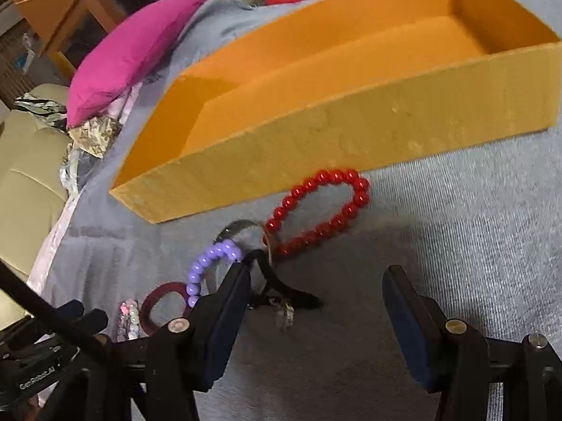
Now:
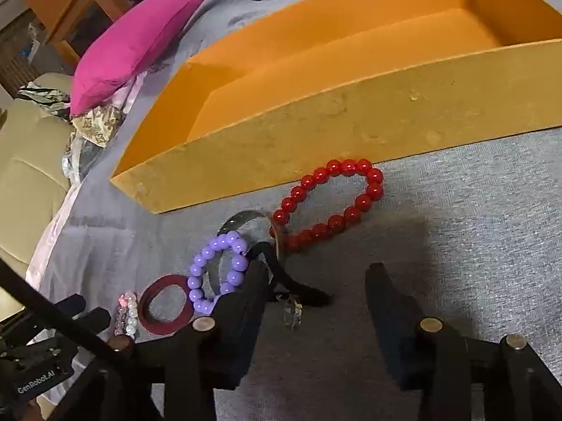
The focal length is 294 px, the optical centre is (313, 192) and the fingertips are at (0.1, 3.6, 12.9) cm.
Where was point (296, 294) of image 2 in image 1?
[288, 298]
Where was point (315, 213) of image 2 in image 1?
[305, 221]
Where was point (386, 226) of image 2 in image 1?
[372, 232]
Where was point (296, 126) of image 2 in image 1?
[286, 138]
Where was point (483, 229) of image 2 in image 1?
[464, 232]
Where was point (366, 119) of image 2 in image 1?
[351, 131]
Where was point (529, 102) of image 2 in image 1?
[509, 109]
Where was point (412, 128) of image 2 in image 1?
[395, 137]
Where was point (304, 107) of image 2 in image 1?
[294, 121]
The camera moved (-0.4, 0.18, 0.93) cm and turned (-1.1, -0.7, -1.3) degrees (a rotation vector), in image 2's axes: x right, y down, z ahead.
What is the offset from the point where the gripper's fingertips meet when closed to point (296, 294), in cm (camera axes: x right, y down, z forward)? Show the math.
Same point in image 1: (288, 298)
Lens distortion: small
With the camera's turn undone = (288, 298) rotated by (1.1, 0.7, 1.3) degrees = (289, 291)
Shift in x = 289 - 296 = -7 px, too small to triangulate
Depth ≈ 13.3 cm
Right of the camera ≈ -0.8 cm
Down from the camera ≈ 4.8 cm
Offset = (right, down, depth) - fingertips = (-0.8, 4.8, 13.3) - (0.1, 3.6, 12.9) = (-0.9, 1.2, 0.4) cm
Would closing now pinch that exact spot? maybe
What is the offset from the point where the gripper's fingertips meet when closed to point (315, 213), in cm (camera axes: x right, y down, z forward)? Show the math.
Same point in image 1: (305, 221)
Lens distortion: small
With the camera's turn undone = (305, 221) rotated by (1.1, 0.7, 1.3) degrees = (308, 215)
Shift in x = 308 - 315 = -7 px, too small to triangulate
Depth ≈ 17.3 cm
Right of the camera = (x - centre x) × depth / focal length = (315 - 313) × 17.3 / 294 = 0.1 cm
Down from the camera = (y - centre y) × depth / focal length = (213 - 192) × 17.3 / 294 = 1.2 cm
Offset = (right, down, depth) - fingertips = (0.1, 1.2, 17.3) - (0.1, 3.6, 12.9) = (0.0, -2.4, 4.4) cm
Would closing now pinch that exact spot? no
